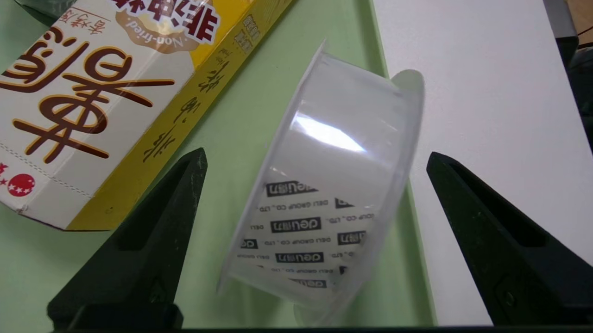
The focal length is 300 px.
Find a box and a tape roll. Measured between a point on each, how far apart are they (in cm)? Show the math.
Box: at (114, 83), depth: about 11.5 cm
Tape roll: at (318, 215), depth: about 7.7 cm
Gap across the image: about 8.8 cm
Depth gap = 11.5 - 7.7 = 3.8 cm
Total distance = sqrt(gap across the image^2 + depth gap^2) = sqrt(8.8^2 + 3.8^2) = 9.6 cm
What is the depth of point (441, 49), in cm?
20.5
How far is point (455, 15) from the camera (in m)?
0.212
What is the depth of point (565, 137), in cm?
20.0
